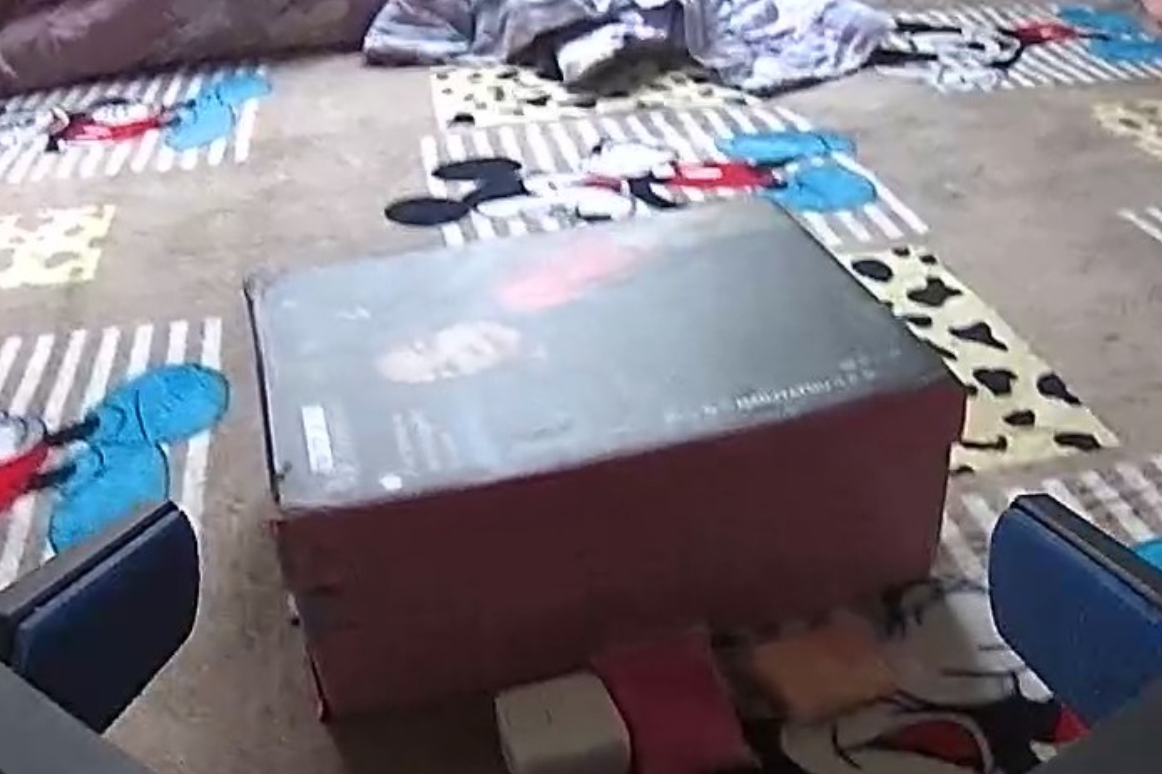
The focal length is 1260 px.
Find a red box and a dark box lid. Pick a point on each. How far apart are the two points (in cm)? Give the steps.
Red box: at (545, 452), depth ~ 46.4 cm
Dark box lid: at (443, 368), depth ~ 52.3 cm
Difference in the image plane ~ 5.1 cm
Depth difference = 52.3 - 46.4 = 5.9 cm
Distance = sqrt(difference in the image plane**2 + depth difference**2) = sqrt(5.1**2 + 5.9**2) = 7.8 cm
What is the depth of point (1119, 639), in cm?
10.3
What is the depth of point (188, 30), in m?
1.296
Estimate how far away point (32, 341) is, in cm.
76.0
